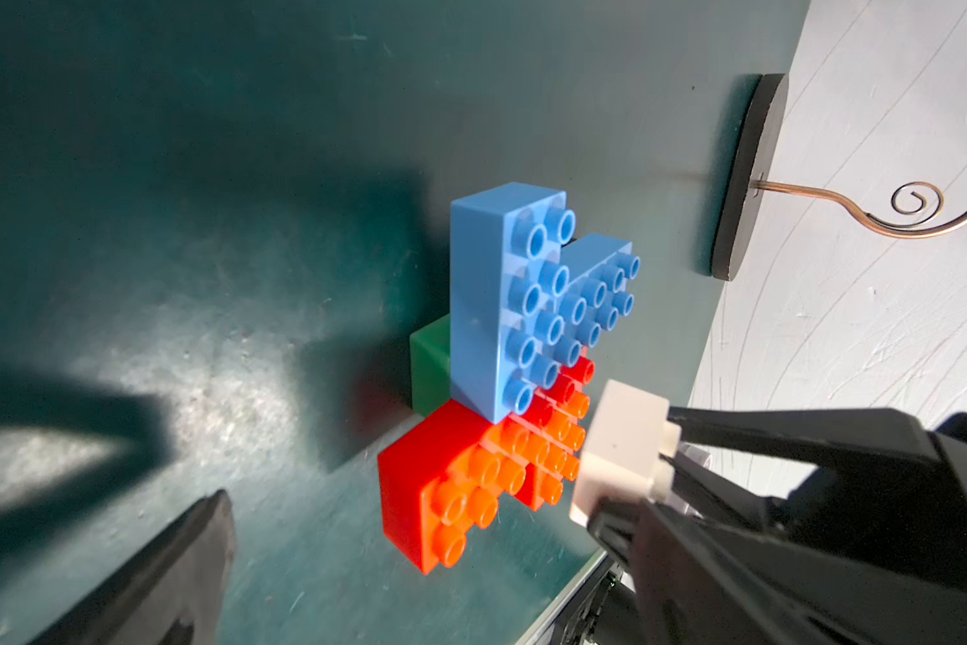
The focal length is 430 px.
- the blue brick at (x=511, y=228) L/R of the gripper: Right.
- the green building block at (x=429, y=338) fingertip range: 6 cm.
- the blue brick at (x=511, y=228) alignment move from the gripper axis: Right by 2 cm, then up by 5 cm.
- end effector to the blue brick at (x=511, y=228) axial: 4 cm.
